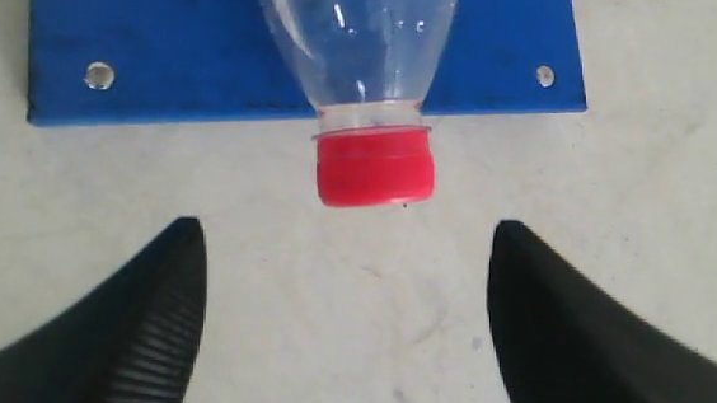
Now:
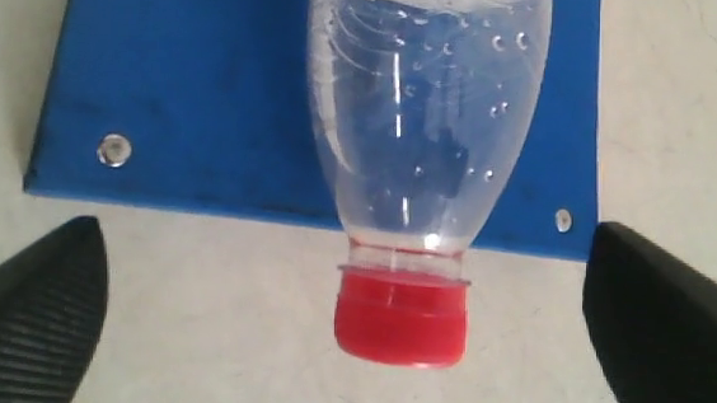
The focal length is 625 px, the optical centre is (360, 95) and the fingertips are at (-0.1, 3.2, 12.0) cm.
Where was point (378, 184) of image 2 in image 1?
[331, 57]
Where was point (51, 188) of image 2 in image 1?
[51, 117]
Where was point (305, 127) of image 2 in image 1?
[263, 26]
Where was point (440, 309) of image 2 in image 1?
[403, 150]
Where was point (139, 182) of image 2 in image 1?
[128, 100]
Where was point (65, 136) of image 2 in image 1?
[53, 70]
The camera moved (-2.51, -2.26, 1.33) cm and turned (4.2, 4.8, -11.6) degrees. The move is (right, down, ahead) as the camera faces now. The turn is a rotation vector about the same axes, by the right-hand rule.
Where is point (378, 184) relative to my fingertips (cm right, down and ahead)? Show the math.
In image 1: (331, 57)
Lens distortion: small
With the camera's turn undone = (331, 57) rotated by (-4.2, -4.8, 11.6) degrees = (282, 92)
Shift in x = 282 - 378 = -96 px
Pixels from centre = 282 - 360 = -78 px
Depth = (focal length * move right - pixels from centre * move ahead) / shift = (625 * (-2.51) - (-78) * 1.33) / (-96) = (-1568.75 - (-103.74)) / (-96) = -1465.01 / (-96) = 15.3 cm
Right of the camera = (x - centre x) * depth / focal length = (378 - 360) * 15.3 / 625 = 0.4 cm
Down from the camera = (y - centre y) * depth / focal length = (184 - 95) * 15.3 / 625 = 2.2 cm
From the fingertips = (right, down, depth) - fingertips = (0.4, 2.2, 15.3) - (-0.1, 3.2, 12.0) = (0.5, -1.0, 3.3) cm
Would closing now pinch that exact spot? no
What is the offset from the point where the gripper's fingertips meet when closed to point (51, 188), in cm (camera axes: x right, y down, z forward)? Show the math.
In image 1: (51, 117)
Lens distortion: small
With the camera's turn undone = (51, 117) rotated by (-4.2, -4.8, 11.6) degrees = (-20, 94)
Shift in y = 94 - 188 = -94 px
Pixels from centre = 94 - 95 = -1 px
Depth = (focal length * move down - pixels from centre * move ahead) / shift = (625 * (-2.26) - (-1) * 1.33) / (-94) = (-1412.5 - (-1.33)) / (-94) = -1411.17 / (-94) = 15.0 cm
Right of the camera = (x - centre x) * depth / focal length = (51 - 360) * 15.0 / 625 = -7.4 cm
Down from the camera = (y - centre y) * depth / focal length = (188 - 95) * 15.0 / 625 = 2.2 cm
From the fingertips = (right, down, depth) - fingertips = (-7.4, 2.2, 15.0) - (-0.1, 3.2, 12.0) = (-7.3, -1.0, 3.0) cm
Would closing now pinch that exact spot? no
